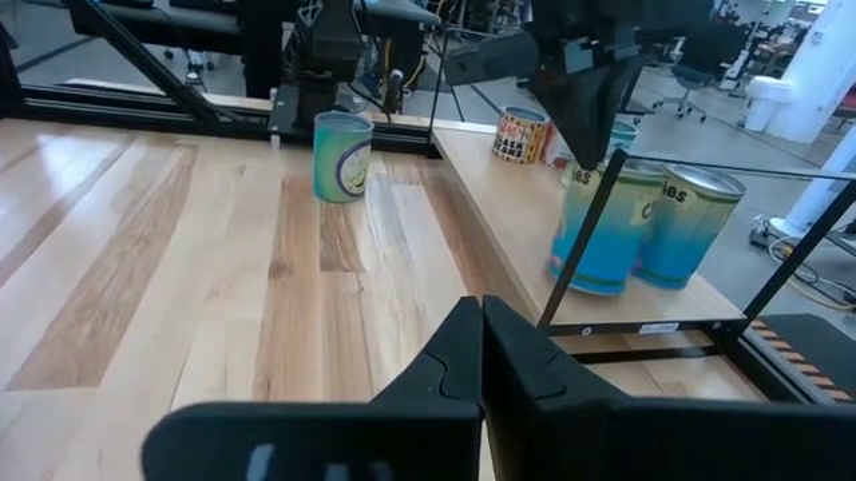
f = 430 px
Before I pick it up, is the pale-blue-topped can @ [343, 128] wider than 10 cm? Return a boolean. False
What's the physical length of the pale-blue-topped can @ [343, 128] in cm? 10.6 cm.
